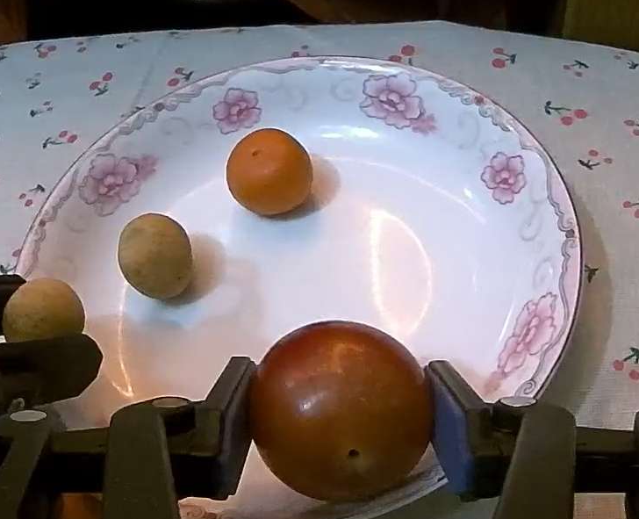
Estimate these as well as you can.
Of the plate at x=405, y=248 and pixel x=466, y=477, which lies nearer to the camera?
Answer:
pixel x=466, y=477
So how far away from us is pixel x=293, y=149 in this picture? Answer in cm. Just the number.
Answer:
22.6
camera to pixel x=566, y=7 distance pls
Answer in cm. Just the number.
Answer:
28.8
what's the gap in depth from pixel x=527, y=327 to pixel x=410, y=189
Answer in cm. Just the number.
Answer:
5.7
